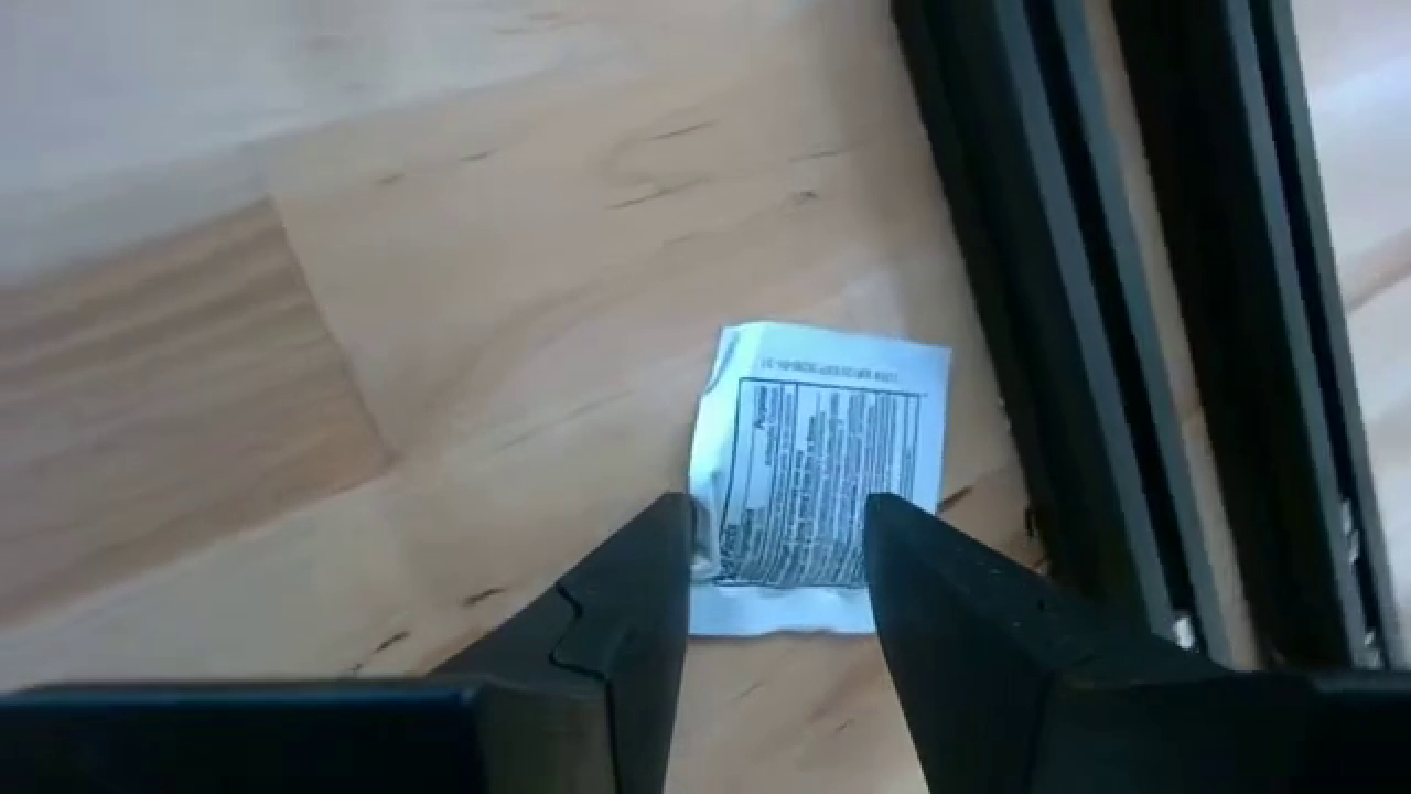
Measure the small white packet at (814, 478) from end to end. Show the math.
Actual size ~ 5.2 cm
Edge pixels: (802, 631), (826, 330)
Size in the image = sqrt((826 - 802)**2 + (631 - 330)**2) = 302 px
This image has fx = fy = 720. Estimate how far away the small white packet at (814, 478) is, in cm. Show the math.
Depth = focal length * actual size / size in the image = 720 * 5.2 / 302 = 12.4 cm
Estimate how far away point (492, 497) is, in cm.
10.5
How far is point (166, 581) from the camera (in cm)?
8.9
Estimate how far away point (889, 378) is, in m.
0.127
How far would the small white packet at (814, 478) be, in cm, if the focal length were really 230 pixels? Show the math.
Depth = focal length * actual size / size in the image = 230 * 5.2 / 302 = 4.0 cm
